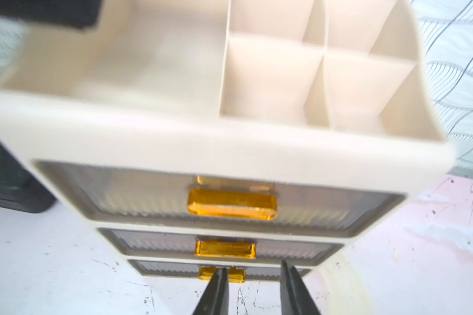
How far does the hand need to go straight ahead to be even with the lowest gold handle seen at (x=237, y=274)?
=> The lowest gold handle seen at (x=237, y=274): 90 mm.
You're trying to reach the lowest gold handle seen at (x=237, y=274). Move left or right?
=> Confirmed: left.
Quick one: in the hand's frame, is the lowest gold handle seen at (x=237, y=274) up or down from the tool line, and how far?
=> The gripper should go 120 mm down.
